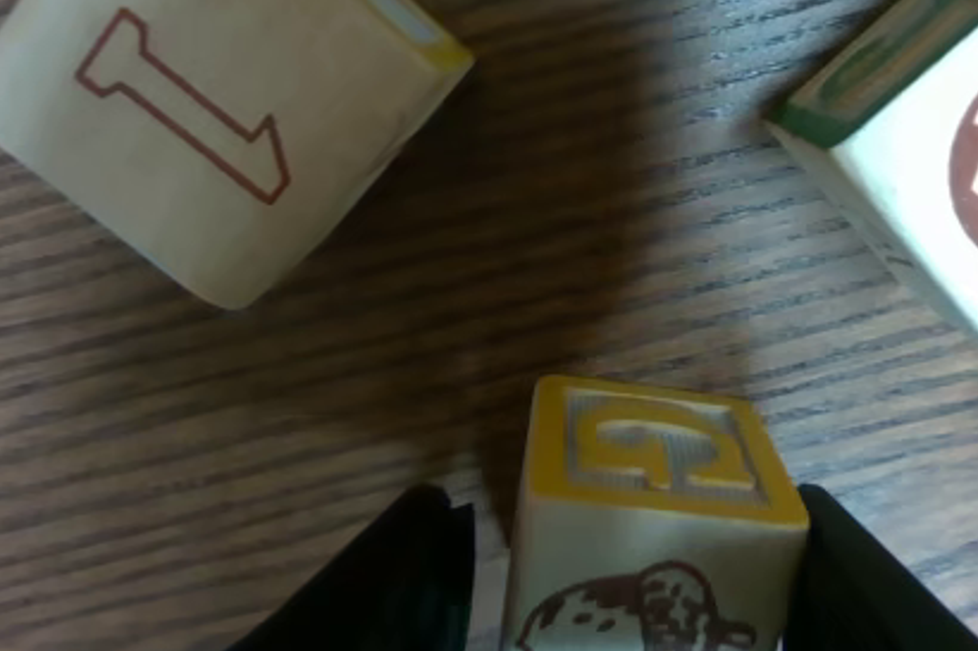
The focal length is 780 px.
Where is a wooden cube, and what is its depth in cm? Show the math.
Position in the image: (661, 516)
Endpoints: (515, 526), (797, 560)
Size in pixels = √((797 - 515)² + (560 - 526)²) = 284 px
Physical size ≈ 2.9 cm
Depth = focal length × physical size / size in pixels = 780 × 2.9 / 284 = 8.0 cm
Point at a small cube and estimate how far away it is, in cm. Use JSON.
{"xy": [211, 75], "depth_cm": 6.6}
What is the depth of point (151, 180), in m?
0.068
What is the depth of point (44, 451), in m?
0.109
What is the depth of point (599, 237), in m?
0.102
